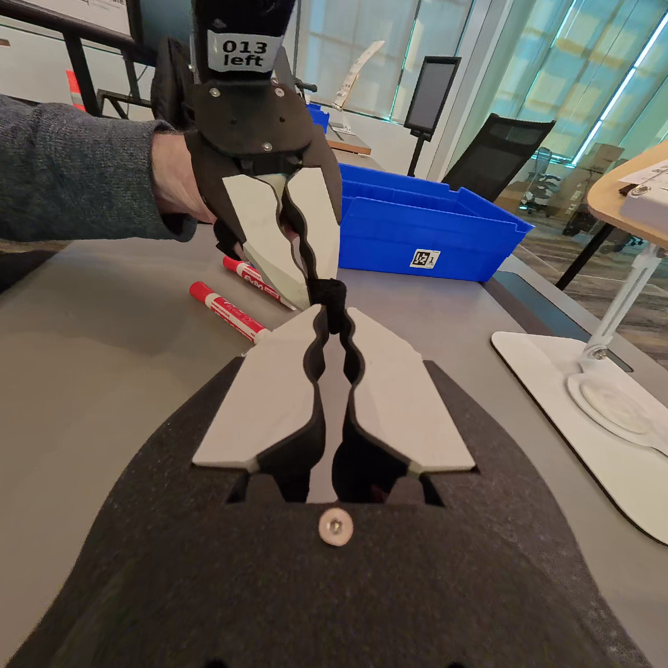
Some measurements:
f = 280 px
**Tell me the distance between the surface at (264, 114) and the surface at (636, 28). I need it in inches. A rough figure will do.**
Around 264 inches.

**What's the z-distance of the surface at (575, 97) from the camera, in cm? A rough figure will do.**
Around 419 centimetres.

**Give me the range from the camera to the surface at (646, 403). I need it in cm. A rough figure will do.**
Around 30 centimetres.

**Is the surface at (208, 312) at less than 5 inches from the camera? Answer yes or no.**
No.

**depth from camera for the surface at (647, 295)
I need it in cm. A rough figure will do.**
Around 285 centimetres.

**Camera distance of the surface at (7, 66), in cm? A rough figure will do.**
Around 312 centimetres.

